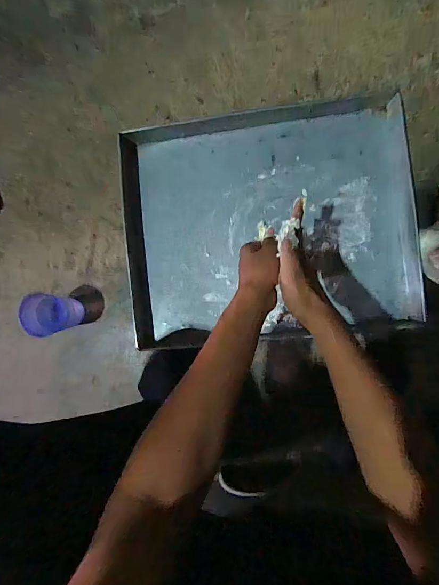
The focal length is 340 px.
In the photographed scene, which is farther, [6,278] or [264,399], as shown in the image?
[6,278]

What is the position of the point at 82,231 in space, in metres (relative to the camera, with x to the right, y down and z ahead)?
(-0.280, -0.124, 0.698)

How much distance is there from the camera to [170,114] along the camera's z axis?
2.233 ft

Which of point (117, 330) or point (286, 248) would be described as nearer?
point (286, 248)

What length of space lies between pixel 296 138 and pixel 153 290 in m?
0.401

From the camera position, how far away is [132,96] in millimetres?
691

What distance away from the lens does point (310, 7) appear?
0.674 metres

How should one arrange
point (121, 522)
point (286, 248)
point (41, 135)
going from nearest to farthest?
point (121, 522), point (286, 248), point (41, 135)

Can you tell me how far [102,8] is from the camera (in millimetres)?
697

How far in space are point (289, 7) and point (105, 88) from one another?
39.4 cm

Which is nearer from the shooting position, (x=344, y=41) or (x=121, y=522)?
(x=121, y=522)

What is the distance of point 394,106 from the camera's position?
0.631 meters

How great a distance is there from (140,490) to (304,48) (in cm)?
78.6

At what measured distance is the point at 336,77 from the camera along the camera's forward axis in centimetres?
66.2

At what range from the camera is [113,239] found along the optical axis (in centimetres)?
69.3

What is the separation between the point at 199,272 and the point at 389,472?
0.448 metres

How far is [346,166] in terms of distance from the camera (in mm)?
653

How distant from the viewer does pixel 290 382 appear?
2.103 feet

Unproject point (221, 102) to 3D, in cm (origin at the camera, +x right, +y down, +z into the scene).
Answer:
(0.3, -37.4, 67.8)

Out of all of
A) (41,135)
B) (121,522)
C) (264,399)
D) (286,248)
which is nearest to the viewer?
(121,522)

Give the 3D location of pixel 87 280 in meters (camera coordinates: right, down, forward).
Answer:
(-0.269, -0.025, 0.693)

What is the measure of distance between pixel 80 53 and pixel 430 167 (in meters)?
0.722

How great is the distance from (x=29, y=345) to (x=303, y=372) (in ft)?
1.821
